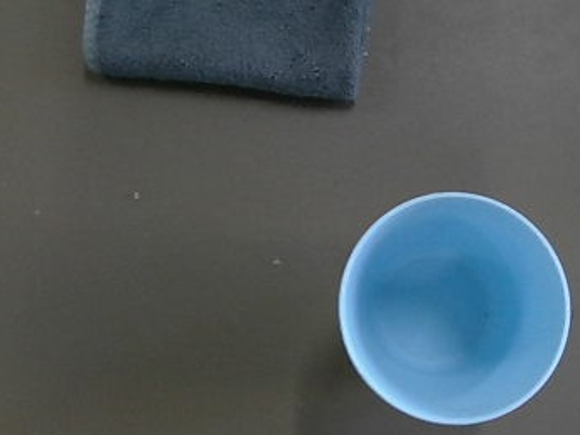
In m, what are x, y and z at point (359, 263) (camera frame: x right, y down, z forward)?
(0.024, 0.016, 0.264)

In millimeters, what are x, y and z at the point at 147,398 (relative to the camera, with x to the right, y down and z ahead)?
(-58, 74, 321)

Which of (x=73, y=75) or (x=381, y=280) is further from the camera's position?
(x=73, y=75)

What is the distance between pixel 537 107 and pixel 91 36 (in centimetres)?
18.6

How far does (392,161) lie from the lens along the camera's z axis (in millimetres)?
325

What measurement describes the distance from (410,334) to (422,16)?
0.443ft

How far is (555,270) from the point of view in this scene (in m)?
0.239

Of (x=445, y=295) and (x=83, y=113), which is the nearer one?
(x=445, y=295)

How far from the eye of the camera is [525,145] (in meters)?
0.322

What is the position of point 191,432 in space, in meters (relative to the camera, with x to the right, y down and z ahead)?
(-0.040, 0.087, 0.318)

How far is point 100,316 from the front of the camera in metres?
0.326

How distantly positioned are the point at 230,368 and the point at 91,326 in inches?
2.32

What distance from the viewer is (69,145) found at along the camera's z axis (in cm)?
33.4

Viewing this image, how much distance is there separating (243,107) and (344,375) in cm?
11.9

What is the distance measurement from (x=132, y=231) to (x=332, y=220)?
83 millimetres

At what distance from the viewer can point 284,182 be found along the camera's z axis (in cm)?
32.7

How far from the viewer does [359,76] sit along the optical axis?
32.9 centimetres

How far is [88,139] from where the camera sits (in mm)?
333

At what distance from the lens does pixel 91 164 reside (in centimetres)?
33.2

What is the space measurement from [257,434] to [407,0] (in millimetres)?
192
